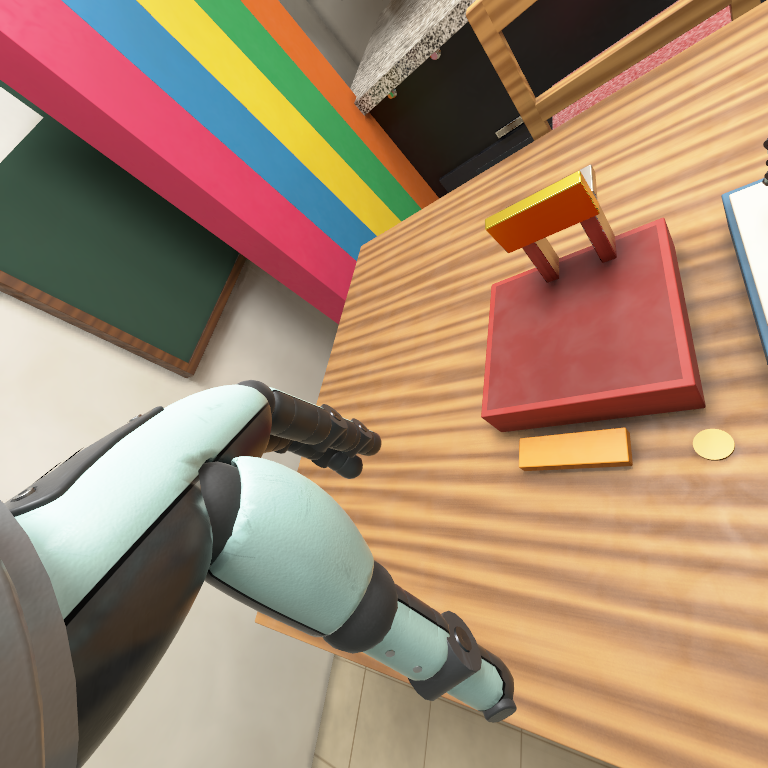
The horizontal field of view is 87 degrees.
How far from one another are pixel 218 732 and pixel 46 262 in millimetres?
1485

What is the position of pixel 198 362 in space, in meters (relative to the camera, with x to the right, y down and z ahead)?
(-0.627, -0.073, 1.363)

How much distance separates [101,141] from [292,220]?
494 millimetres

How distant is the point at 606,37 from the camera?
137.1 cm

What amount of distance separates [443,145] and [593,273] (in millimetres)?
1514

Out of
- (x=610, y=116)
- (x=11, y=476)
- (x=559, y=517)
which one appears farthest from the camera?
(x=11, y=476)

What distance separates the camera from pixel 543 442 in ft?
1.852

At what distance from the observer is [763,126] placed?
57.4cm

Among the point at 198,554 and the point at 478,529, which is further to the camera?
the point at 478,529

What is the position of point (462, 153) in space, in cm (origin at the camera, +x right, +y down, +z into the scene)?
(35.3, -103.6, 181.3)

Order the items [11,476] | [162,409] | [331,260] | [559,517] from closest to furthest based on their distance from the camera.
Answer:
[162,409], [559,517], [11,476], [331,260]

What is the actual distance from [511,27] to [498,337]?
1399mm

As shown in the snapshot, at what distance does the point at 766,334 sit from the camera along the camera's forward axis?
1.337 ft

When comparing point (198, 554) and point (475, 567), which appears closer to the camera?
point (198, 554)

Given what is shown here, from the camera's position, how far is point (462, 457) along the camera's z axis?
2.193 feet

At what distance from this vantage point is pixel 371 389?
0.925 meters

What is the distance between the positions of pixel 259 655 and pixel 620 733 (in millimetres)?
1329

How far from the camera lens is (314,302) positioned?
4.603 feet

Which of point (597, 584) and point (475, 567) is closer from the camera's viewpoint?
point (597, 584)

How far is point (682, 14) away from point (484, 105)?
939mm

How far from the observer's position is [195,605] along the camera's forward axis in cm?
127.1

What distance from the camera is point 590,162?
0.776 metres

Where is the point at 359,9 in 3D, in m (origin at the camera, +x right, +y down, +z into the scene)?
(-0.137, -2.090, 2.250)
